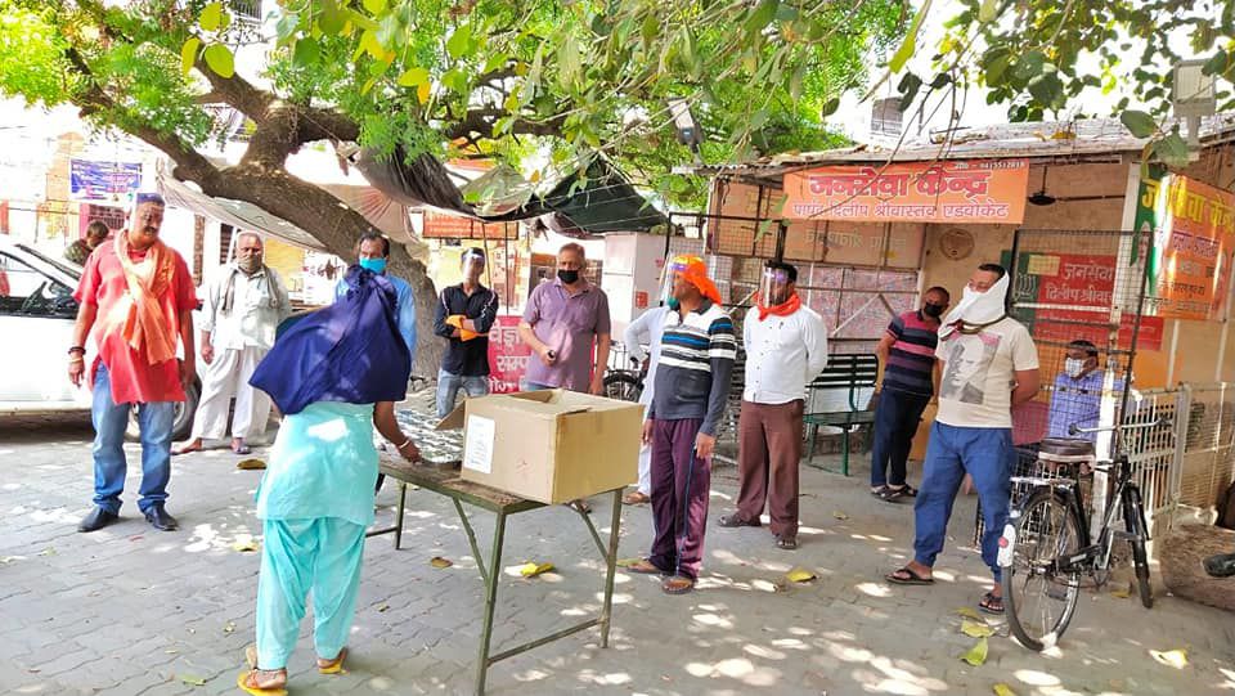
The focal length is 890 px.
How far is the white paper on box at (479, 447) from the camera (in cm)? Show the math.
Endpoints: (482, 416), (476, 472)
Physical span ≈ 22.2 cm
Span in the image = √((482 - 476)² + (472 - 416)²) = 56 px
Distance from the camera = focal length × physical span / span in the image = 890 × 22.2 / 56 = 352.8 cm
